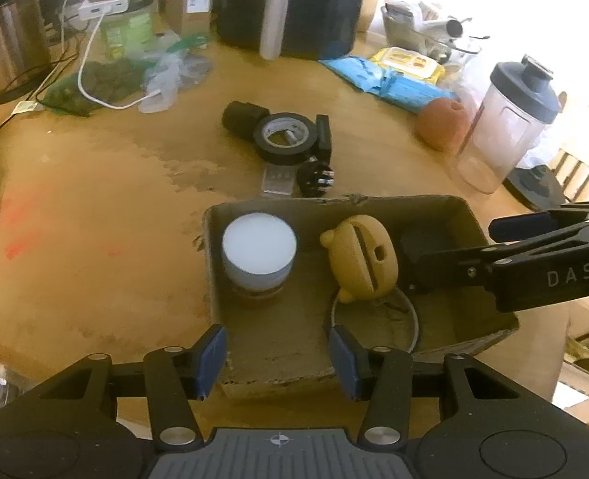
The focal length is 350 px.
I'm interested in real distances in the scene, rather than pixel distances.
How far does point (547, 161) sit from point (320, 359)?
0.43 metres

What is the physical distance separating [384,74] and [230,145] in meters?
0.30

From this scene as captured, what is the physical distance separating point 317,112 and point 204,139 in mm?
166

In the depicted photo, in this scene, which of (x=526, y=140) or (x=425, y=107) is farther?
(x=425, y=107)

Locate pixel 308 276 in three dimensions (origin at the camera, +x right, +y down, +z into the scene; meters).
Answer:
(0.012, 0.032, 0.305)

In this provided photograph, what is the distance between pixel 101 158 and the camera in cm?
36.1

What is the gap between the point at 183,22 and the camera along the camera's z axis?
51.1cm

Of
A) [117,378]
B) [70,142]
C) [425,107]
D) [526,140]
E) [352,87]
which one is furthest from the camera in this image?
[352,87]

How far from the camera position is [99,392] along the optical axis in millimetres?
68

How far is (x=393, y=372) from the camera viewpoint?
8.6 cm

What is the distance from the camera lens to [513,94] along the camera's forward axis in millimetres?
286

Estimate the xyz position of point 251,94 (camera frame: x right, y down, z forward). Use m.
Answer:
(-0.060, -0.210, 0.468)

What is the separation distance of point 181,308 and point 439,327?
0.763ft

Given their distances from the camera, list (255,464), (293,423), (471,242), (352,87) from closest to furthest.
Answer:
(255,464) → (293,423) → (471,242) → (352,87)

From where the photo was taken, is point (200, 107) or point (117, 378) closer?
point (117, 378)

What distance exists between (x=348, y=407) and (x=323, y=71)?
0.51 metres

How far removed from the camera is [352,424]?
9.54 inches

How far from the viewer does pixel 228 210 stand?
253mm

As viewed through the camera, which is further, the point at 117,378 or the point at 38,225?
the point at 38,225

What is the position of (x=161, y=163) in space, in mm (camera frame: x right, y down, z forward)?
(-151, -88, 367)

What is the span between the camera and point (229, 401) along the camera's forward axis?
0.785 ft

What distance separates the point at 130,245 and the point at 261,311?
141mm

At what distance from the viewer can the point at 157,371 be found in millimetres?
84
